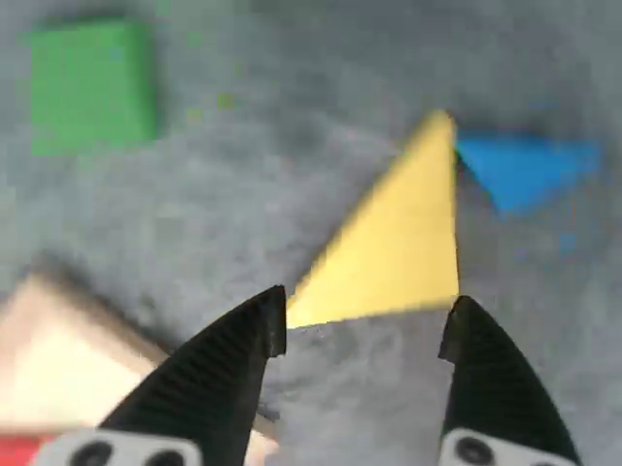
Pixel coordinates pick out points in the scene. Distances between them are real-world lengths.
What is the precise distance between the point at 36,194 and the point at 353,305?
4.96 inches

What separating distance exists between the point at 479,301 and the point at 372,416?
0.073 m

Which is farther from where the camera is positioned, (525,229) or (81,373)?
(81,373)

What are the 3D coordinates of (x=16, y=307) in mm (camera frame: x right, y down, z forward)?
(-117, 32, 178)

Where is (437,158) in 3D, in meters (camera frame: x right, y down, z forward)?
(0.043, -0.023, 0.146)

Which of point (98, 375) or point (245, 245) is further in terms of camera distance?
point (98, 375)

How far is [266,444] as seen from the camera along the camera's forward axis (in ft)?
0.658

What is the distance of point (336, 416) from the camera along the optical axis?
0.661 feet

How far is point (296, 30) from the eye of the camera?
13.7 cm

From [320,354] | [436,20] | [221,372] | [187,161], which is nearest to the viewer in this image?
[221,372]

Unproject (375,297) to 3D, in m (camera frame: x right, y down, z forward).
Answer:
(0.026, 0.027, 0.167)

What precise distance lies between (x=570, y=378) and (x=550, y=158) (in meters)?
0.100

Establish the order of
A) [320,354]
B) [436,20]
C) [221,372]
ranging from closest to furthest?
[221,372], [436,20], [320,354]

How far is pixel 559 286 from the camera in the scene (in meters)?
0.166

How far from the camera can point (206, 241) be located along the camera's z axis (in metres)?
0.169

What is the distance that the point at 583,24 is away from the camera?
13.0 centimetres

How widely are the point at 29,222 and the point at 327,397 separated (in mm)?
142

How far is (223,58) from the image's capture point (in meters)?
0.142

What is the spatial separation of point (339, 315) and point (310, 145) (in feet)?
0.218

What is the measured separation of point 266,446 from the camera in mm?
201

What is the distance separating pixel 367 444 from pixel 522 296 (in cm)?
10.0

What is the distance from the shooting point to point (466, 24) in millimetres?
133

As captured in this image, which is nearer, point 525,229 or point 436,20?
point 436,20
